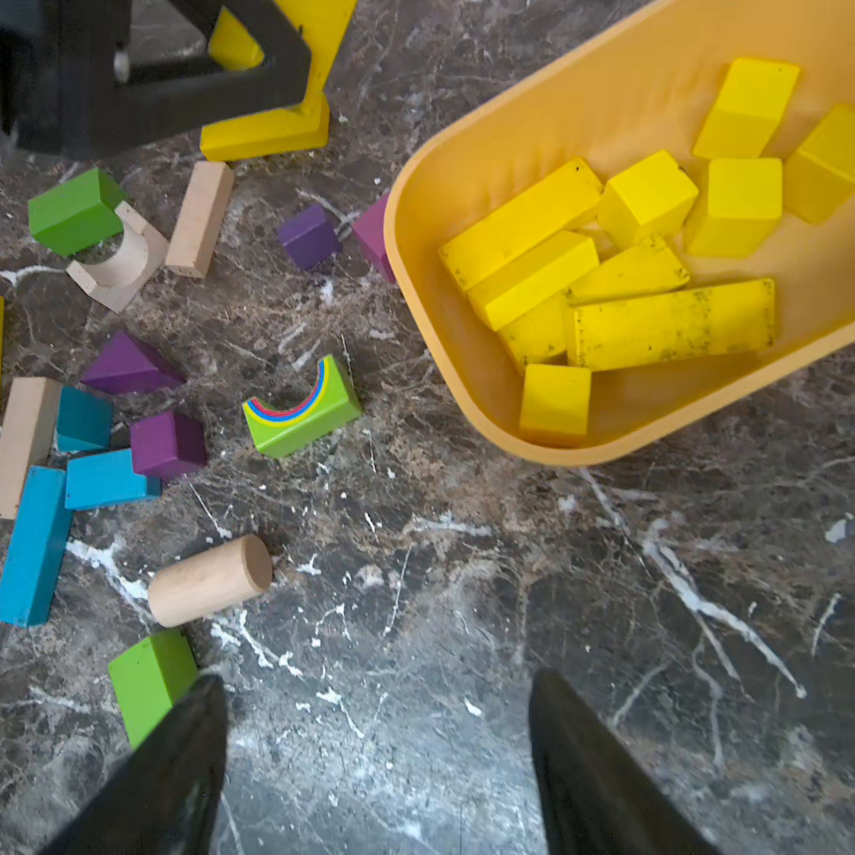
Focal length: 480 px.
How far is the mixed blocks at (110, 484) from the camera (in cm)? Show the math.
Physical size ≈ 3.1 cm
Edges: (105, 453), (114, 504)
Size in pixels = √((114 - 105)² + (504 - 453)²) = 52 px
Depth = focal length · physical size / size in pixels = 480 · 3.1 / 52 = 28.6 cm
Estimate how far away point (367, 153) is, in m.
0.321
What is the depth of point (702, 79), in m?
0.259
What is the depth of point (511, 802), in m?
0.222
